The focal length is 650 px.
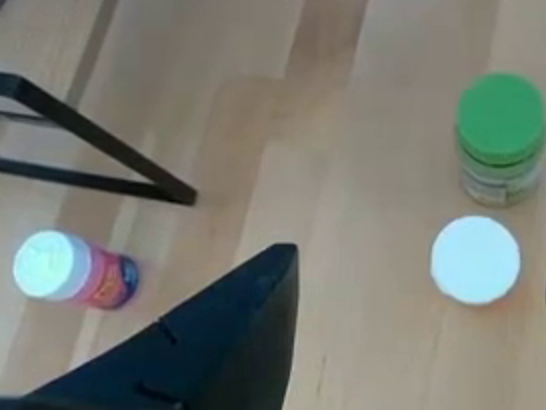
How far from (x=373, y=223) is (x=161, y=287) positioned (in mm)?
148

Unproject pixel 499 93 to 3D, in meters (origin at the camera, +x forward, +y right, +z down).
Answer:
(0.314, 0.115, -0.057)

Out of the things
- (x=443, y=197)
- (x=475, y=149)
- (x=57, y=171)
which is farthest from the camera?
(x=57, y=171)

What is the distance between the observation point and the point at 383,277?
40.4 centimetres

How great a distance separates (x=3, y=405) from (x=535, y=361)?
14.84 inches

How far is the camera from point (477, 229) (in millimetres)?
329

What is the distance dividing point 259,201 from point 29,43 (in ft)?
0.561

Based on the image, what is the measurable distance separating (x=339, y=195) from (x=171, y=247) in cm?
12.0

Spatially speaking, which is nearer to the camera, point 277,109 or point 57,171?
point 277,109

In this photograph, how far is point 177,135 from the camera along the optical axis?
18.61 inches

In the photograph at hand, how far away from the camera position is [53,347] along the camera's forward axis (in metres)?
0.464

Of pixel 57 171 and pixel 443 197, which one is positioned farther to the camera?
pixel 57 171

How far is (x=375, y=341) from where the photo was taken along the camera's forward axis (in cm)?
39.9

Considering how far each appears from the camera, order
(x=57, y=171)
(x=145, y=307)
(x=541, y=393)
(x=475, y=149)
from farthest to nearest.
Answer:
1. (x=57, y=171)
2. (x=145, y=307)
3. (x=541, y=393)
4. (x=475, y=149)

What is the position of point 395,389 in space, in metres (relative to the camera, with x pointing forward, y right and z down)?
(0.392, 0.075, 0.111)

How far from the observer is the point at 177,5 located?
501 millimetres

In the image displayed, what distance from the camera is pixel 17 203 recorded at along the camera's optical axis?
499mm

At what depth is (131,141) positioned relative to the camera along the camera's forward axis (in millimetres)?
483

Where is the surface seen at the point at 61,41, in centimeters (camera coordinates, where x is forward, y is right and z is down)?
(33.4, -10.4, -8.2)

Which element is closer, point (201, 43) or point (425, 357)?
point (425, 357)

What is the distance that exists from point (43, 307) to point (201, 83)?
189mm

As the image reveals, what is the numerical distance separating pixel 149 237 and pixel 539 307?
0.260m

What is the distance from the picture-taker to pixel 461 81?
41.6 centimetres
